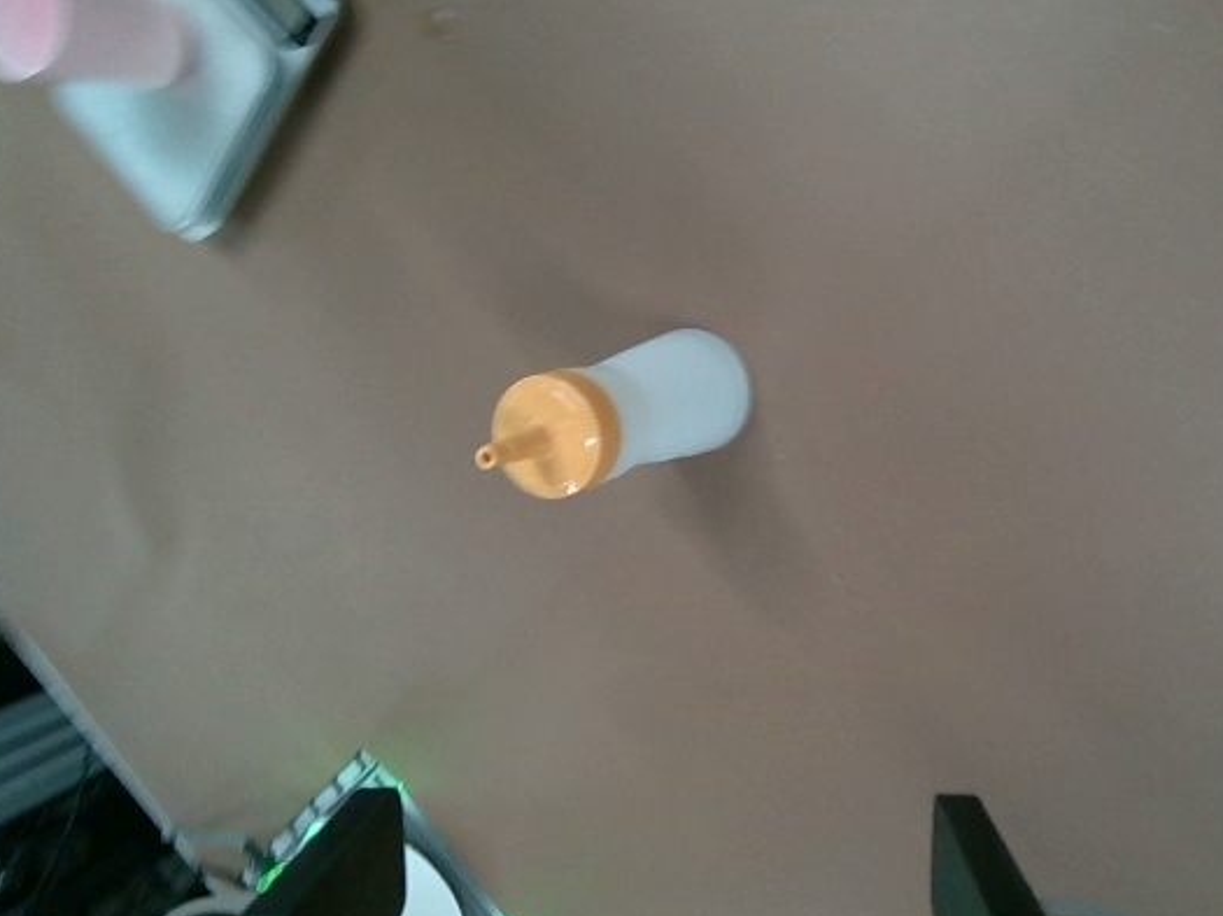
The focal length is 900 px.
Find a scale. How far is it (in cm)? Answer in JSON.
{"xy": [220, 61], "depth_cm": 54.8}
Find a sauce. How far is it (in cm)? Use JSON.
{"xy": [618, 416], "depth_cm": 39.1}
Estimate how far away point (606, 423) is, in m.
0.375
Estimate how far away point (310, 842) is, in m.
0.129
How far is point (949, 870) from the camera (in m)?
0.136
